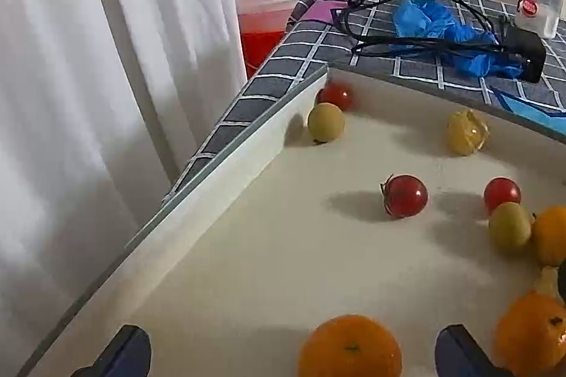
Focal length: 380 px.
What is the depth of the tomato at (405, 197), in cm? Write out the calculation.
Real span ≈ 2.3 cm
Edges: (400, 174), (409, 216)
Span in pixels = √((409 - 400)² + (216 - 174)²) = 43 px
Distance = focal length · real span / span in pixels = 380 · 2.3 / 43 = 20.3 cm
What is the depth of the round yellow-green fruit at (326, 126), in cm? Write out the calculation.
Real span ≈ 2.7 cm
Edges: (326, 102), (326, 142)
Span in pixels = 142 - 102 = 40 px
Distance = focal length · real span / span in pixels = 380 · 2.7 / 40 = 25.6 cm
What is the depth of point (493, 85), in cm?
30.7
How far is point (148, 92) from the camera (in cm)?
63.6
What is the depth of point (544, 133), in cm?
20.9
